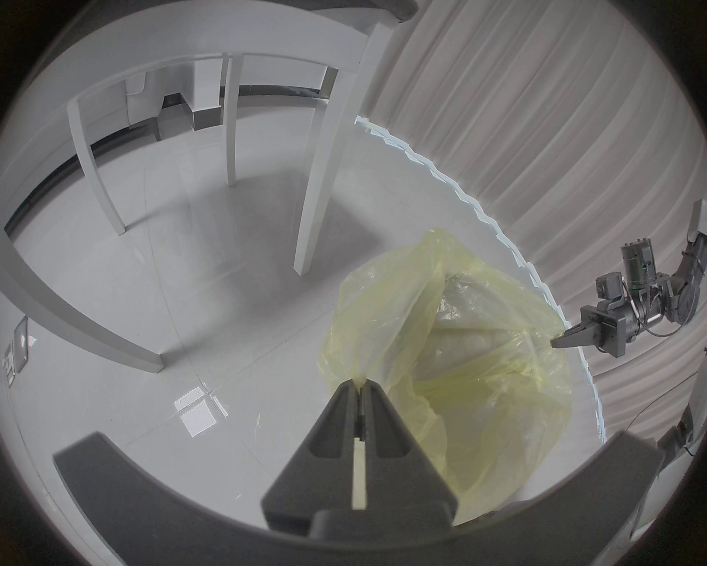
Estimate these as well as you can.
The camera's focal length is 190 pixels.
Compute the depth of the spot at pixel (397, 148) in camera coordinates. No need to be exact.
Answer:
116 centimeters
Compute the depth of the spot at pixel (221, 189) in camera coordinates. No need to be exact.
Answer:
45 centimeters
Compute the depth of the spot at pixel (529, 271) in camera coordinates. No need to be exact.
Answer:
96 centimeters
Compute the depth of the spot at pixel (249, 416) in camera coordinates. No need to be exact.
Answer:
24 centimeters
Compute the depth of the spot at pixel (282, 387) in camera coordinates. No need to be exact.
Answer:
28 centimeters
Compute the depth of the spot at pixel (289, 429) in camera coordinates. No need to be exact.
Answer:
25 centimeters
